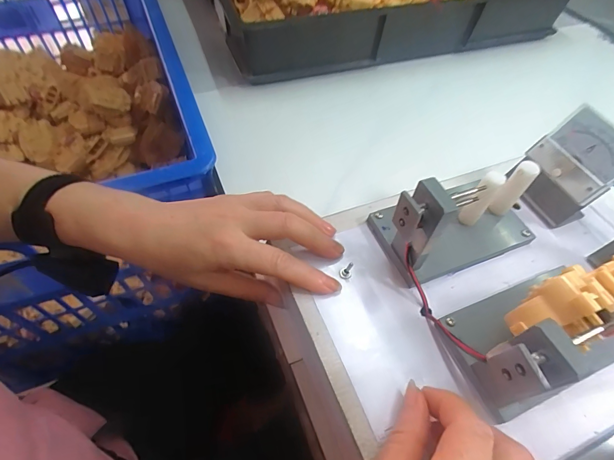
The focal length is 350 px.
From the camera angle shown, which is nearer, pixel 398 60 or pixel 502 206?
pixel 502 206

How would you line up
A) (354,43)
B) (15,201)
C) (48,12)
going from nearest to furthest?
(15,201), (354,43), (48,12)

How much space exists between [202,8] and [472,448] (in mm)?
747

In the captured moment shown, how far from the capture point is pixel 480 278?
0.277m

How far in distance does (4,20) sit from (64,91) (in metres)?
0.234

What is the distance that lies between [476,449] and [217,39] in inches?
26.49

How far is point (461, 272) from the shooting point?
0.277m

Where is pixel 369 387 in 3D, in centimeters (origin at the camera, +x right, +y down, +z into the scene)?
(4.0, 10.0, 22.5)

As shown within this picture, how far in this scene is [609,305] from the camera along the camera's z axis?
176mm

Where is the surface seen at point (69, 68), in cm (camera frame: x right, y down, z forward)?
(-60.8, -41.5, 90.6)

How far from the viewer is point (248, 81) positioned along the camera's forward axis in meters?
0.502

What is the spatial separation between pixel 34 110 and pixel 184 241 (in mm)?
819

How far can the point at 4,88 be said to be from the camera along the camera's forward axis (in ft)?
2.526

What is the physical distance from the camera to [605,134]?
27.3 centimetres

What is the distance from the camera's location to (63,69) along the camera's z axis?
88.3 cm

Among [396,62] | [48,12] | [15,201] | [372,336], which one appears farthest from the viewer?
[48,12]

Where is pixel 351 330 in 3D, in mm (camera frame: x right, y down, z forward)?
(31, 70, 245)

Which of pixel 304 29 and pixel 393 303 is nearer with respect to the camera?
pixel 393 303

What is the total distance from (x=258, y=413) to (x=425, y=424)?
1.452 feet

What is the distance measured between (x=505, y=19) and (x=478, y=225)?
459 millimetres

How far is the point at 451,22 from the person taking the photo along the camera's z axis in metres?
0.532

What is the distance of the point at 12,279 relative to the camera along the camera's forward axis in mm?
442

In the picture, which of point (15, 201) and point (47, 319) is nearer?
point (15, 201)
